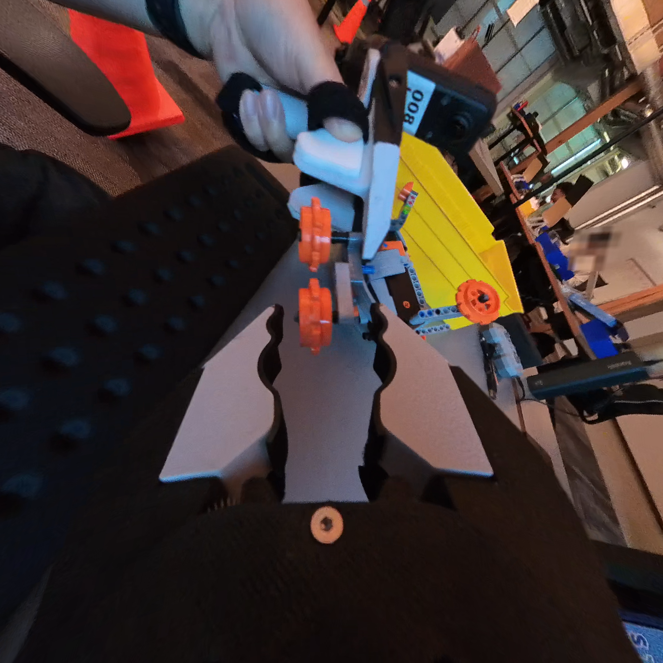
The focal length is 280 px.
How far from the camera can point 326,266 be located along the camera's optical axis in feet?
0.86

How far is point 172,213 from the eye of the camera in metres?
0.18

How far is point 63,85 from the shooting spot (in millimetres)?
284

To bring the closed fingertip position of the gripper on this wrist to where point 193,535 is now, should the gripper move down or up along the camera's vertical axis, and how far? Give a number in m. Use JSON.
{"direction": "down", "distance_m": 0.049}

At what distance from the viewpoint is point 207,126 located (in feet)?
4.34

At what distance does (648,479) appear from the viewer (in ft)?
16.40

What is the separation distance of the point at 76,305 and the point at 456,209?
0.55 m

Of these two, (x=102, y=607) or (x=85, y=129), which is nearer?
(x=102, y=607)

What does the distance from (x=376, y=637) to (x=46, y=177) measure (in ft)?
1.37

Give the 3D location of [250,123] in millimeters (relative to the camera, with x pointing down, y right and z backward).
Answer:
(-137, -53, -183)

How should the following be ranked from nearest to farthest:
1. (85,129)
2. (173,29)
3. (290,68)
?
(290,68)
(173,29)
(85,129)

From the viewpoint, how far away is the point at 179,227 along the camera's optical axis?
18.2 cm

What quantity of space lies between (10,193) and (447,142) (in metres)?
0.38

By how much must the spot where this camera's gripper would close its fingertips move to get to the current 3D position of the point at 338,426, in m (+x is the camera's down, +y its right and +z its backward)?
(0.092, 0.008, -0.076)

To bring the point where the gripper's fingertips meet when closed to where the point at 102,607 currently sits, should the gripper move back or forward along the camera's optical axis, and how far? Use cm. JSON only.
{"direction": "back", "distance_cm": 11.2}

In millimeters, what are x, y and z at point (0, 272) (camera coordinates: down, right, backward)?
(-25, -140, -118)

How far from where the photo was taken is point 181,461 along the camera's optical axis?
6.5 cm

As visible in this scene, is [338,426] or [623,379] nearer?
[338,426]

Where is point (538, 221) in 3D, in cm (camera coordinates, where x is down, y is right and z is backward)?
(-116.0, 218.7, -294.4)

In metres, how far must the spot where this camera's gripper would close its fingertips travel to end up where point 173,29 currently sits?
0.22

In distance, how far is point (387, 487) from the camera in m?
0.06

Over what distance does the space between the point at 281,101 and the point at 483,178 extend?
5.465ft

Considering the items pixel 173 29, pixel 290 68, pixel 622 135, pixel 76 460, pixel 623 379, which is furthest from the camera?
pixel 622 135

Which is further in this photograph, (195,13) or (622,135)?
(622,135)

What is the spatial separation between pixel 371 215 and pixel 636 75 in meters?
7.53

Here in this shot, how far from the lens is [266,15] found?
15.5cm

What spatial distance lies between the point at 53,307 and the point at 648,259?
728.3 cm
